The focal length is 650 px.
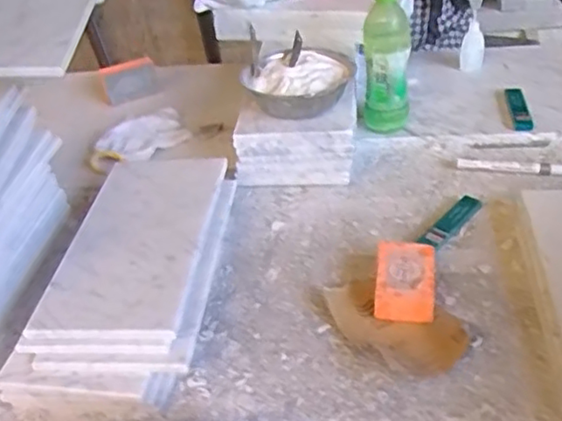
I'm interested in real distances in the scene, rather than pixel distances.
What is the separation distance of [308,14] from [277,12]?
50 mm

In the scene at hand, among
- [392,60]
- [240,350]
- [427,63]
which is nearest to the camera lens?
[240,350]

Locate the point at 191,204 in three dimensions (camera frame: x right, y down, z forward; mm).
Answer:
(-105, -7, 757)

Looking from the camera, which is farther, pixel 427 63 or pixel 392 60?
pixel 427 63

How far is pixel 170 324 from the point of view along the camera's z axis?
61.2 centimetres

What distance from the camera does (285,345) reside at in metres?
0.640

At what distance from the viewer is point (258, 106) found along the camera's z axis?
87.4 centimetres

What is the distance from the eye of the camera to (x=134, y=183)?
80.7 centimetres

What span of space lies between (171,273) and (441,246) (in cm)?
30.9

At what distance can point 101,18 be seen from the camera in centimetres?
207.0

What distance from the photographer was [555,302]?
63.2 centimetres

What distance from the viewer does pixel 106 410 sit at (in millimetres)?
598

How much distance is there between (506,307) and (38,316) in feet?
1.542

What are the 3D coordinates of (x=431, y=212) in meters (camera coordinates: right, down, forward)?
(0.185, 0.003, 0.804)

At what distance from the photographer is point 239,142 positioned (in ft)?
2.740

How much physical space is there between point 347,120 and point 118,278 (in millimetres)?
354

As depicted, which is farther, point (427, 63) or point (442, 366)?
point (427, 63)

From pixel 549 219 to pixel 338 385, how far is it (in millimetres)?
312

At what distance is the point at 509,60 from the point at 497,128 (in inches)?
9.74

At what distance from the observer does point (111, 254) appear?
699 mm

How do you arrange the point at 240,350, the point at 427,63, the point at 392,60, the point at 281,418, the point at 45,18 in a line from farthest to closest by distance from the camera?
1. the point at 427,63
2. the point at 392,60
3. the point at 45,18
4. the point at 240,350
5. the point at 281,418

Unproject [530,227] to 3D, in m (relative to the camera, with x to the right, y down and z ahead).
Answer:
(0.277, 0.019, 0.728)
